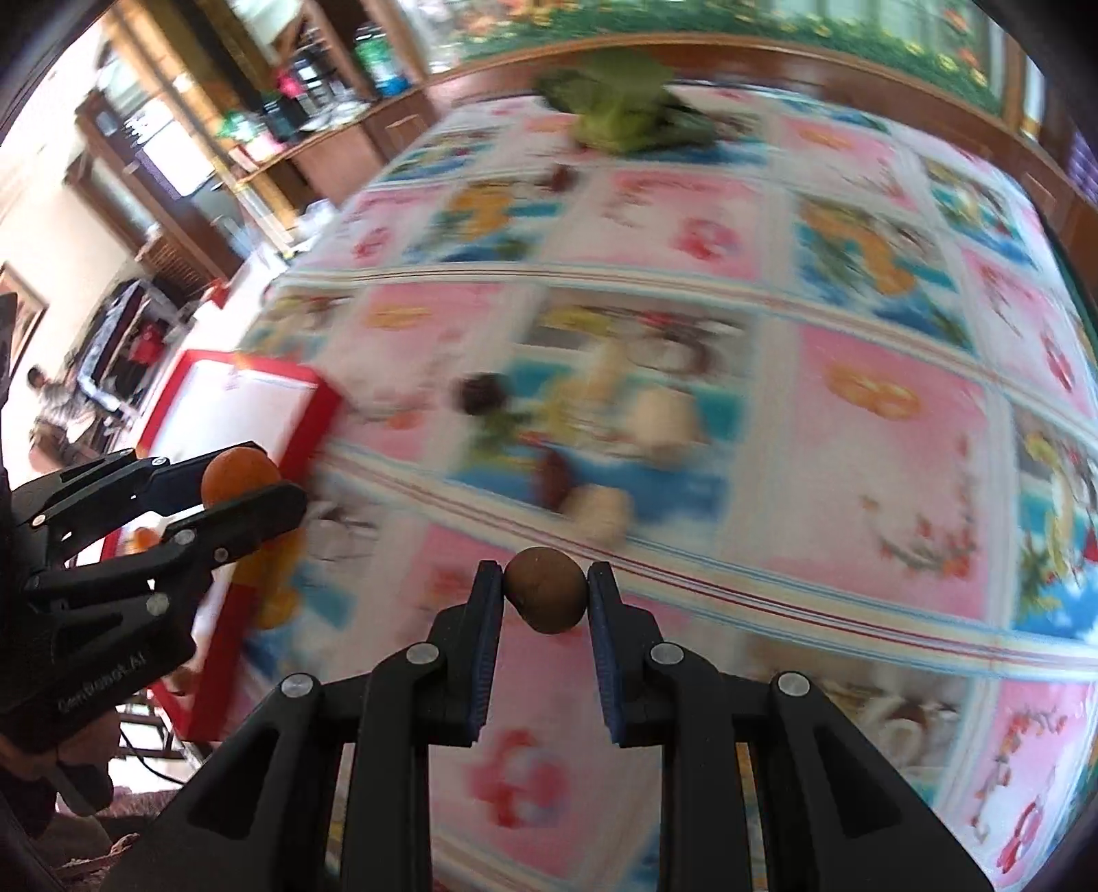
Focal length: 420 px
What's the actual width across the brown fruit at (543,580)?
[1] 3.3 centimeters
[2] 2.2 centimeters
[2]
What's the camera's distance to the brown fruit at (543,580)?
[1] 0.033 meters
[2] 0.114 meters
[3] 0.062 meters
[2]
